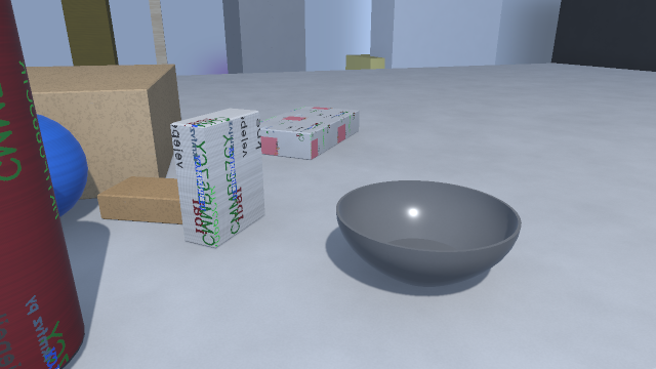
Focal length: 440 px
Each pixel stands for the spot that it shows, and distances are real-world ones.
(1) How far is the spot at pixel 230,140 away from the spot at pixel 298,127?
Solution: approx. 7 inches
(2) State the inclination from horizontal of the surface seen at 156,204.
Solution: approx. 89°
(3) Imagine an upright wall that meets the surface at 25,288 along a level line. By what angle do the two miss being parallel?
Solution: approx. 0°
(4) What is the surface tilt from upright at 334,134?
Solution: approx. 0°
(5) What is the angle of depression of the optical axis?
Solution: approx. 20°
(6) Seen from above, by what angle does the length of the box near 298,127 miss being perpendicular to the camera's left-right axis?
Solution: approx. 23°
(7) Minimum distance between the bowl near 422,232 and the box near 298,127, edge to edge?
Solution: approx. 6 inches
